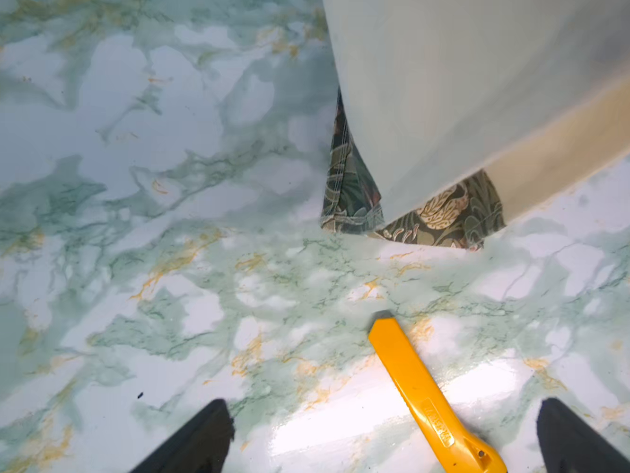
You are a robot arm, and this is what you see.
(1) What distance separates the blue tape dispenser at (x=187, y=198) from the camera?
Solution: can't see any blue tape dispenser
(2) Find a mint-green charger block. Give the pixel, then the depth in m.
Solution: mint-green charger block not visible
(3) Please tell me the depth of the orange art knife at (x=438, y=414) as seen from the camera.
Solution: approx. 0.215 m
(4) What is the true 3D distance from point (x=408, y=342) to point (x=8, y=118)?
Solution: approx. 0.313 m
